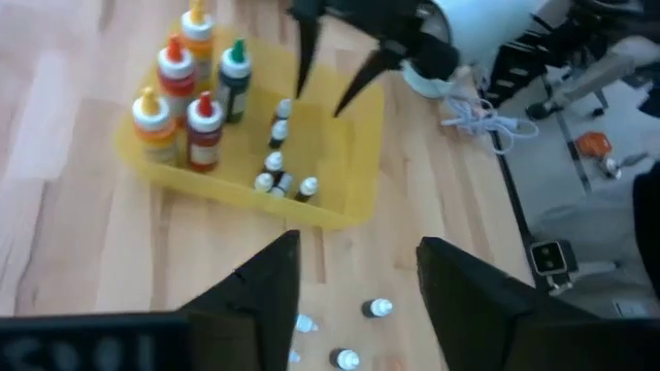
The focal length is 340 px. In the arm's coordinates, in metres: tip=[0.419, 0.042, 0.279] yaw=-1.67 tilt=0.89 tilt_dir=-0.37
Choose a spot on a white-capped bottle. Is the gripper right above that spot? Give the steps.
White-capped bottle: pixel (307, 189)
Going straight down, the gripper lands at: (263, 328)
Error right in the image ≈ 0.030 m
Error up in the image ≈ 0.139 m
Image right, in the arm's axes = (cos(yaw), sin(yaw)) = (cos(-1.67), sin(-1.67)) = (-0.099, -0.995)
Image up, in the arm's axes = (-sin(yaw), cos(yaw)) = (0.995, -0.099)
Move = error right × image right + error up × image up = 0.030 × (-0.099, -0.995) + 0.139 × (0.995, -0.099) = (0.135, -0.044) m
New position = tip + move = (0.419, 0.042) + (0.135, -0.044) = (0.554, -0.002) m
Length of the move = √(0.135² + (-0.044)²) = 0.142 m
Lined up (within 0.02 m)? 0.142 ≥ 0.02, so no
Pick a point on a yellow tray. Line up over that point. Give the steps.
Yellow tray: pixel (331, 148)
Going straight down, the gripper lands at: (263, 328)
Error right in the image ≈ 0.067 m
Error up in the image ≈ 0.223 m
Image right, in the arm's axes = (cos(yaw), sin(yaw)) = (cos(-1.67), sin(-1.67)) = (-0.099, -0.995)
Image up, in the arm's axes = (-sin(yaw), cos(yaw)) = (0.995, -0.099)
Move = error right × image right + error up × image up = 0.067 × (-0.099, -0.995) + 0.223 × (0.995, -0.099) = (0.215, -0.089) m
New position = tip + move = (0.419, 0.042) + (0.215, -0.089) = (0.634, -0.047) m
Length of the move = √(0.215² + (-0.089)²) = 0.233 m
Already lined up (within 0.02 m)? 0.233 ≥ 0.02, so no
